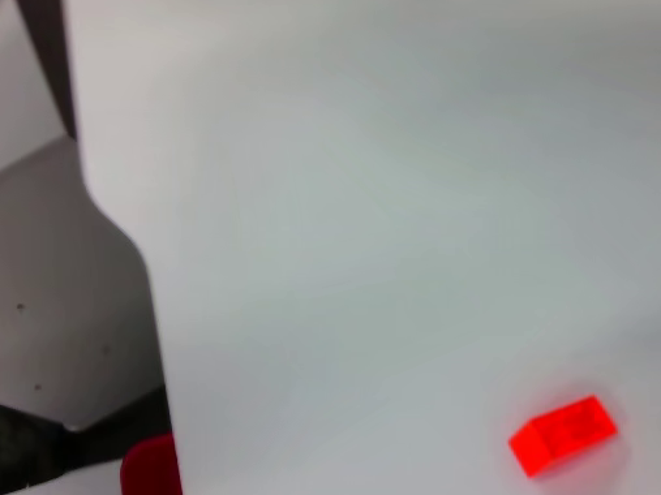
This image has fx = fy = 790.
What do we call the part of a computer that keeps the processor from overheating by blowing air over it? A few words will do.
A cooling fan
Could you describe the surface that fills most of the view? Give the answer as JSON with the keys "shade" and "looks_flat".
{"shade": "pale grey-white", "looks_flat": true}
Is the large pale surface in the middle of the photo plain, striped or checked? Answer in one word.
Plain
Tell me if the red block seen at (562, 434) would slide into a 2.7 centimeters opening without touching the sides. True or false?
true
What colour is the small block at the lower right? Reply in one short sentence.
The small block is bright red.
